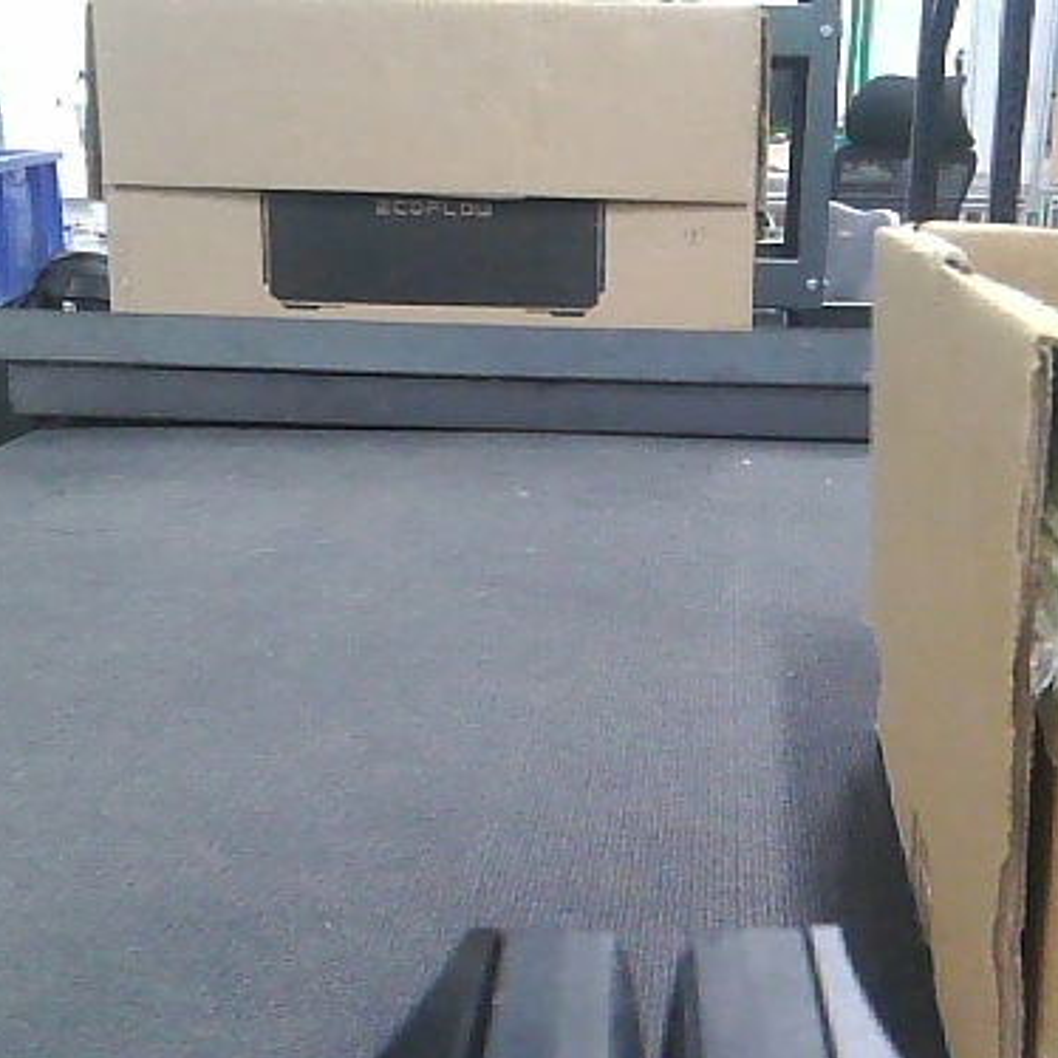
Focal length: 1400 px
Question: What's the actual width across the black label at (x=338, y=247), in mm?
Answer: 76

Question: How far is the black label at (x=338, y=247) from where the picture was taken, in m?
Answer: 1.045

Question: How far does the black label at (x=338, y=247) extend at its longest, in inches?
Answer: 9.7

